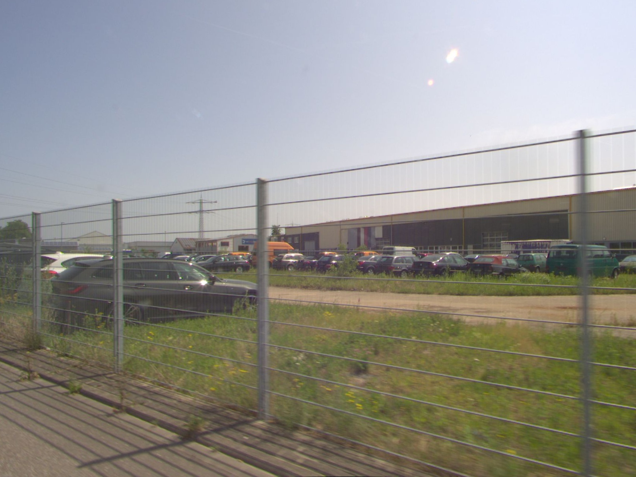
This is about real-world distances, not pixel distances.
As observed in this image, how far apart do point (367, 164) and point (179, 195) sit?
7.31 ft

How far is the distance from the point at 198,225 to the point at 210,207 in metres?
0.30

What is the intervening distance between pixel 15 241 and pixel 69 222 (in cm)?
208

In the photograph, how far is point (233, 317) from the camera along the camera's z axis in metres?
8.36

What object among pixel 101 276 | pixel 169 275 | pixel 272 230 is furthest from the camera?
pixel 101 276

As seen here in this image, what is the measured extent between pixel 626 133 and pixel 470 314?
32.0 feet

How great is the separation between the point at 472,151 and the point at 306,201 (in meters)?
1.37

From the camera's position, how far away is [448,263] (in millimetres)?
19798

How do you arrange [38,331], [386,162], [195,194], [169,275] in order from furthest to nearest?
[38,331], [169,275], [195,194], [386,162]

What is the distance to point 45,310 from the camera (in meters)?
6.45

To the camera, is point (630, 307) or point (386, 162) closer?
point (386, 162)

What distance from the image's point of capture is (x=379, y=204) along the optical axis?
276 centimetres

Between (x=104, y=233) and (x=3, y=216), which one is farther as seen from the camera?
(x=3, y=216)

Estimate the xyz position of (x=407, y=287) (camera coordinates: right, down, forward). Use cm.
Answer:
(405, 212, 1728)

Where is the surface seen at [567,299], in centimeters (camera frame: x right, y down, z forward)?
(930, 217, 1396)

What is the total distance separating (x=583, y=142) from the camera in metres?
2.04

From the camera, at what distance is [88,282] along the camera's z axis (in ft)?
17.8

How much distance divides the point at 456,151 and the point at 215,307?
757 centimetres

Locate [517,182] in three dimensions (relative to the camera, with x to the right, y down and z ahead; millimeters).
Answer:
(1194, -321, 2278)

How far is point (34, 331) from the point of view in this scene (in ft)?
21.0

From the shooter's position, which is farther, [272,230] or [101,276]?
[101,276]

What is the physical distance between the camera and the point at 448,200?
2.50 m

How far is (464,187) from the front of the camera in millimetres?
2445
